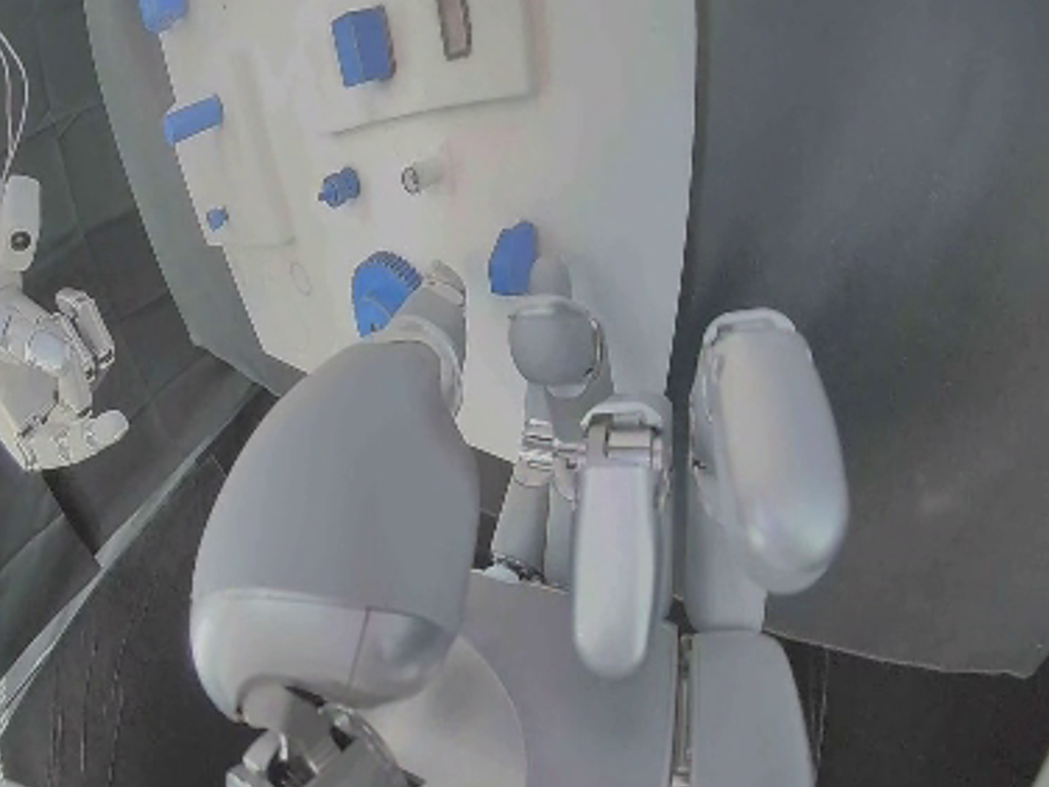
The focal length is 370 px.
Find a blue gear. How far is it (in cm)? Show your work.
Position in the image: (386, 280)
Opposite edges: (354, 317), (403, 259)
Size in the image = sqrt((403 - 354)**2 + (317 - 259)**2) = 76 px
Physical size ~ 4.2 cm
Depth = focal length * physical size / size in the image = 370 * 4.2 / 76 = 20.4 cm
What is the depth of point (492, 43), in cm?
11.0
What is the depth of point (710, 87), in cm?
9.1
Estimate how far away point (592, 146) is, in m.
0.117
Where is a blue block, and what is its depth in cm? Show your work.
Position in the image: (361, 37)
Opposite edges: (357, 12), (370, 81)
Size in the image = sqrt((370 - 357)**2 + (81 - 12)**2) = 70 px
Physical size ~ 2.2 cm
Depth = focal length * physical size / size in the image = 370 * 2.2 / 70 = 11.6 cm
